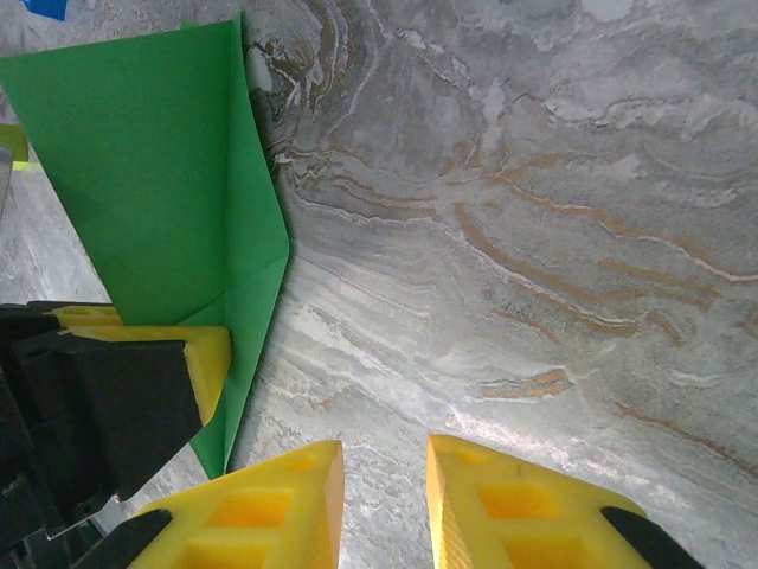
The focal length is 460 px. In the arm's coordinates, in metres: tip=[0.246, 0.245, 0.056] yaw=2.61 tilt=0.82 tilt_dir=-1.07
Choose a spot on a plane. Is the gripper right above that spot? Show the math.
Plane: pixel (154, 178)
Going straight down, the gripper lands at: (489, 409)
Offset right in the picture ≈ -0.108 m
Offset up in the picture ≈ 0.071 m
Picture right, in the arm's axes = (cos(yaw), sin(yaw)) = (cos(2.61), sin(2.61)) = (-0.862, 0.507)
Picture up, in the arm's axes = (-sin(yaw), cos(yaw)) = (-0.507, -0.862)
Move = offset right · picture right + offset up · picture up = -0.108 · (-0.862, 0.507) + 0.071 · (-0.507, -0.862) = (0.057, -0.116) m
New position = tip + move = (0.246, 0.245) + (0.057, -0.116) = (0.303, 0.129) m
Distance to move = √(0.057² + (-0.116)²) = 0.129 m
Lined up (within 0.02 m)? 0.129 ≥ 0.02, so no
